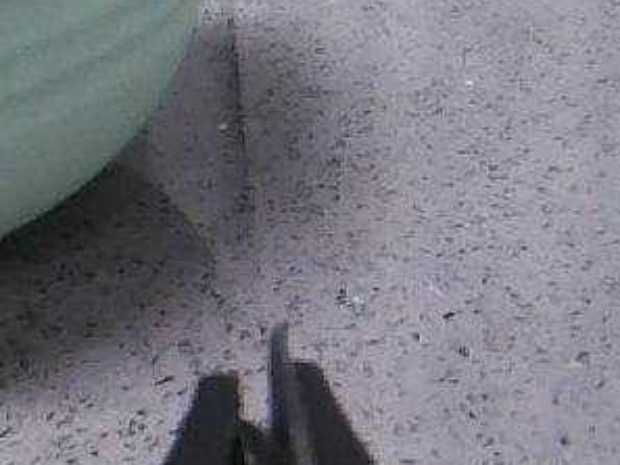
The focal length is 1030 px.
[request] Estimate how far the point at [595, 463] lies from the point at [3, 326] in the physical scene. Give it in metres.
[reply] 0.126 meters
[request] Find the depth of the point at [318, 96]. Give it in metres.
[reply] 0.310 meters
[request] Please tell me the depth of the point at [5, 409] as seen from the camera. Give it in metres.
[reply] 0.206 meters
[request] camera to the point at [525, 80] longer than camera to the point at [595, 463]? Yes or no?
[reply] yes
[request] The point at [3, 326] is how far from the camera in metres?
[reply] 0.226 meters
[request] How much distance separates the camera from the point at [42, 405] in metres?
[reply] 0.207 meters
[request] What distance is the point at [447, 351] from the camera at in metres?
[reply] 0.218 meters
